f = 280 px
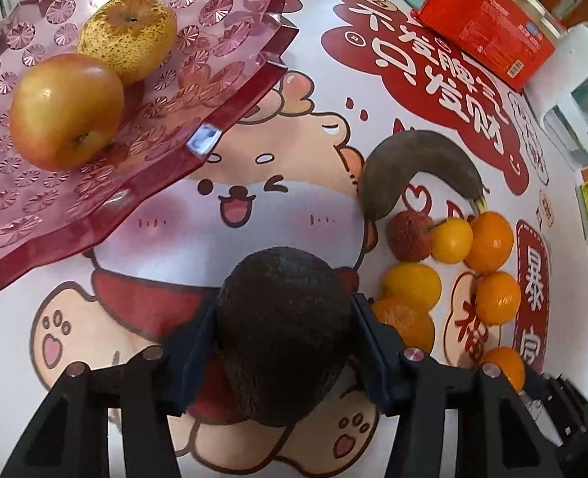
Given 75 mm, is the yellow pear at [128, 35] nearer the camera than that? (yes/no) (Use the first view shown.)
no
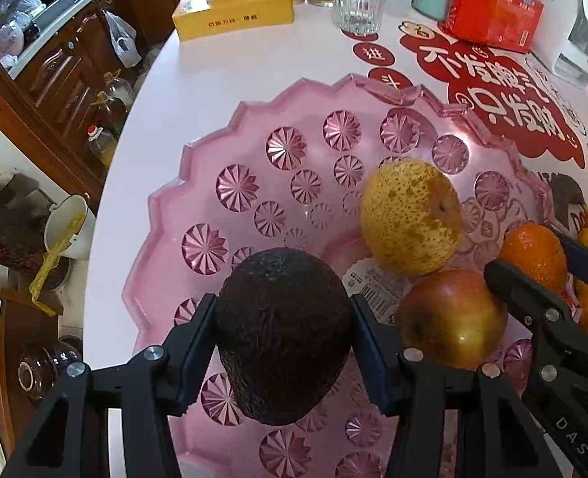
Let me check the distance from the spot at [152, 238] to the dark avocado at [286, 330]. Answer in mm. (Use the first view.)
91
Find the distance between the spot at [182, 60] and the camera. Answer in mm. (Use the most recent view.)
299
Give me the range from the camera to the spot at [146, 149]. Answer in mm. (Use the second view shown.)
238
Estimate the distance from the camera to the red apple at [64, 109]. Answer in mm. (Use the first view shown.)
79
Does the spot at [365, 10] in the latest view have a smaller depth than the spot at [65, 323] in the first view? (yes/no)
no
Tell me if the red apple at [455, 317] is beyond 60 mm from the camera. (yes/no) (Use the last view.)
yes
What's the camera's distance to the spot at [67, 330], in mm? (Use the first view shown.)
105
